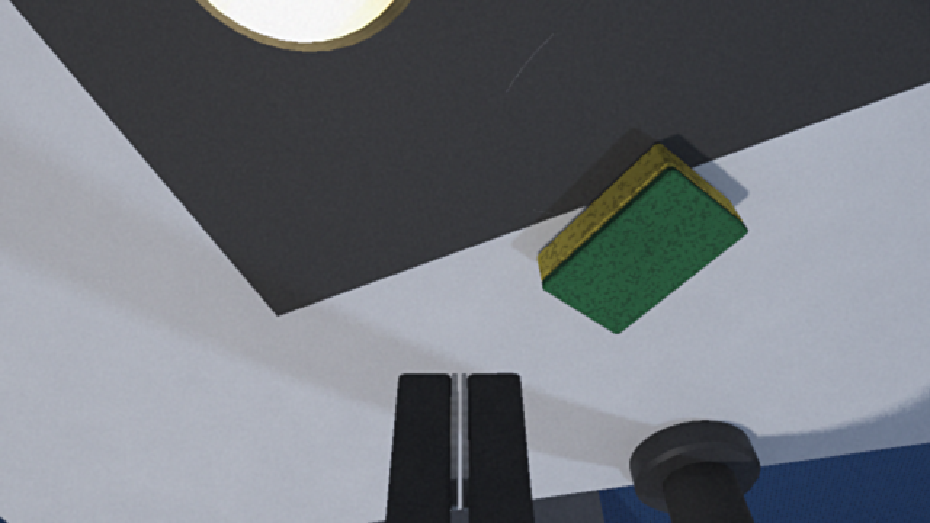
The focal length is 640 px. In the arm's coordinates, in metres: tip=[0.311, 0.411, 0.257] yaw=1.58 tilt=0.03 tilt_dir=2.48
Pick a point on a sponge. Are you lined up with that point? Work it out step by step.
Sponge: pixel (640, 241)
Spot straight below the gripper: (449, 52)
Offset right in the picture ~ 0.092 m
Offset up in the picture ~ -0.084 m
Picture right, in the arm's axes = (cos(yaw), sin(yaw)) = (cos(1.58), sin(1.58)) = (-0.009, 1.000)
Picture up, in the arm's axes = (-sin(yaw), cos(yaw)) = (-1.000, -0.009)
Move = offset right * picture right + offset up * picture up = 0.092 * (-0.009, 1.000) + (-0.084) * (-1.000, -0.009) = (0.083, 0.093) m
New position = tip + move = (0.311, 0.411) + (0.083, 0.093) = (0.394, 0.504) m
Distance to move = sqrt(0.083**2 + 0.093**2) = 0.125 m
Lined up (within 0.02 m)? 0.125 >= 0.02, so no
